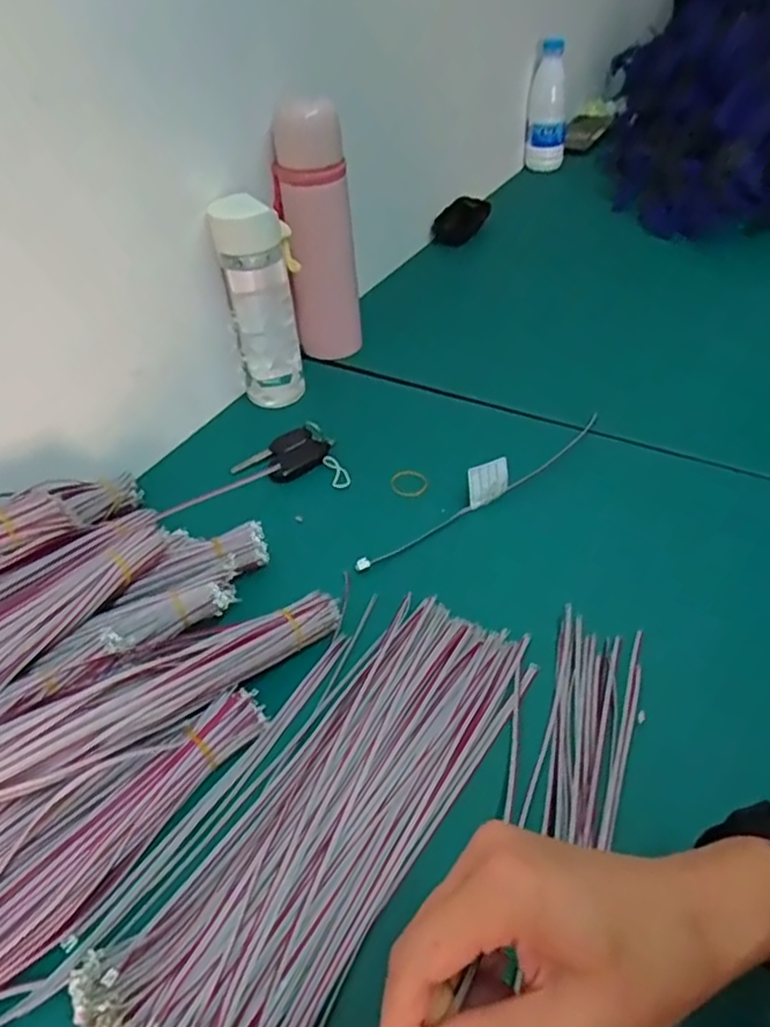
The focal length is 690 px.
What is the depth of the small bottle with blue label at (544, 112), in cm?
109.3
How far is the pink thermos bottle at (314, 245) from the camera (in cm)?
68.7
